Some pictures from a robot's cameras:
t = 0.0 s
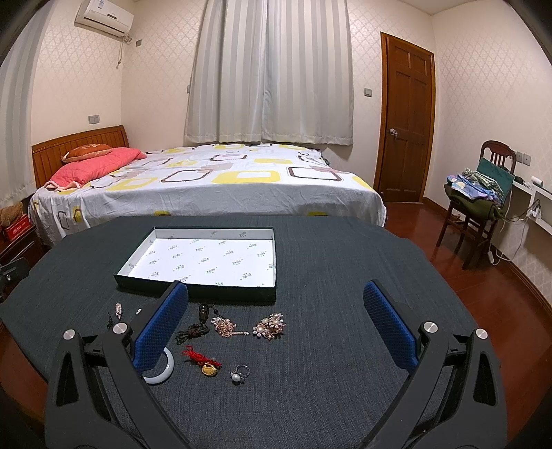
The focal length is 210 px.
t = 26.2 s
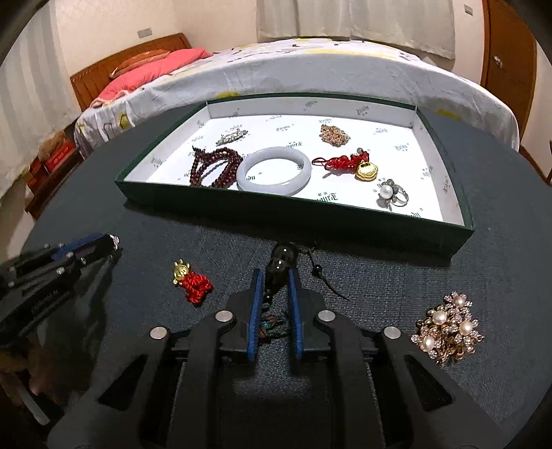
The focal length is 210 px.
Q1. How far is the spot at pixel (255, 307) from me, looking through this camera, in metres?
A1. 0.08 m

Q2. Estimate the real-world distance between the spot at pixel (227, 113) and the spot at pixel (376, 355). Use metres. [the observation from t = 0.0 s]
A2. 2.05 m

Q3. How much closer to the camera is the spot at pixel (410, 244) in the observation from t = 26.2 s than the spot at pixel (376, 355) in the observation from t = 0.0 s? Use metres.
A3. 0.12 m

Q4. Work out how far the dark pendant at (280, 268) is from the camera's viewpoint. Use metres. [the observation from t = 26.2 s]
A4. 0.12 m

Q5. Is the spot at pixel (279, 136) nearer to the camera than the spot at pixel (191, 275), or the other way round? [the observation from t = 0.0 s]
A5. the spot at pixel (191, 275)

